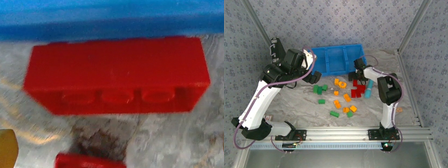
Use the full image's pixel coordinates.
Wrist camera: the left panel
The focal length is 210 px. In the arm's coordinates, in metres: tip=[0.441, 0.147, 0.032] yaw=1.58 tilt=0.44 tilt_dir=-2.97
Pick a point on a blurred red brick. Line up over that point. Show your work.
Blurred red brick: at (115, 75)
Spot straight below the gripper: (123, 128)
Gap right in the image ≈ 0.000 m
Gap up in the image ≈ 0.030 m
Image right, in the arm's axes = (cos(yaw), sin(yaw)) = (cos(1.58), sin(1.58)) = (-0.009, 1.000)
Image up, in the arm's axes = (-sin(yaw), cos(yaw)) = (-1.000, -0.009)
Move = gap right * image right + gap up * image up = 0.000 * (-0.009, 1.000) + 0.030 * (-1.000, -0.009) = (-0.030, 0.000) m
Goal = tip + move = (0.441, 0.147) + (-0.030, 0.000) = (0.411, 0.147) m
Length of the move = sqrt((-0.030)^2 + 0.000^2) = 0.030 m
Lined up before the move (within 0.02 m)? 0.030 >= 0.02, so no
